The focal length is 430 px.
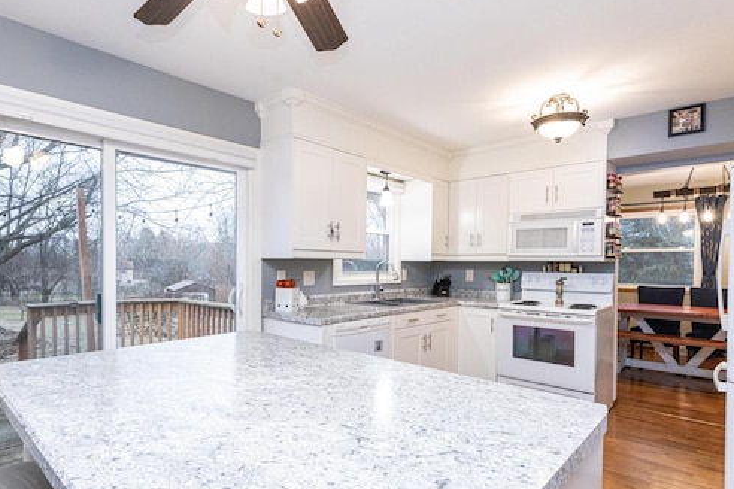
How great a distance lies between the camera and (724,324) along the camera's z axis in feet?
7.75

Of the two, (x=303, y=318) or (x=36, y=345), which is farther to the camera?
(x=303, y=318)

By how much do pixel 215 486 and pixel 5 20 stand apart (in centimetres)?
251

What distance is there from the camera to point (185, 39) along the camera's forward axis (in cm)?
225

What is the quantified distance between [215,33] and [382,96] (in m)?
1.24

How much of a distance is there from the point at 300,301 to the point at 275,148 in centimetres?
115

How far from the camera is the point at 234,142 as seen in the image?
3017 mm

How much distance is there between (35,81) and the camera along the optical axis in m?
2.09

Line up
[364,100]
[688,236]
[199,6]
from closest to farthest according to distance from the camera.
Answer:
1. [199,6]
2. [364,100]
3. [688,236]

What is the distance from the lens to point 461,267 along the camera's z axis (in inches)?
189

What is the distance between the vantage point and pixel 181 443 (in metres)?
0.81

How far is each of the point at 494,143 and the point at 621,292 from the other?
4308mm

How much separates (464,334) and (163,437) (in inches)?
141

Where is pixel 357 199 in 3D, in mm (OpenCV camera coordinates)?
(-93, -362, 3510)

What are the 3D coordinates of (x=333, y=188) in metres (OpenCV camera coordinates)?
(-0.27, -0.42, 3.28)

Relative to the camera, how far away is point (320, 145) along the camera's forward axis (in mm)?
3167

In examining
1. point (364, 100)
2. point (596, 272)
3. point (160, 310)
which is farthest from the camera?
point (596, 272)

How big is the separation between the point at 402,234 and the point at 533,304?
4.68 feet

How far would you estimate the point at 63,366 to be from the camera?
4.65ft

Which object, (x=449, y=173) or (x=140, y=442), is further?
(x=449, y=173)

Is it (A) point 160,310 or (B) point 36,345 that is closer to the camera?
(B) point 36,345

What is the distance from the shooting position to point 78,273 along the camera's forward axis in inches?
91.7

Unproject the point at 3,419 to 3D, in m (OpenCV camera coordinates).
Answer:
(-1.90, 0.91, 2.02)
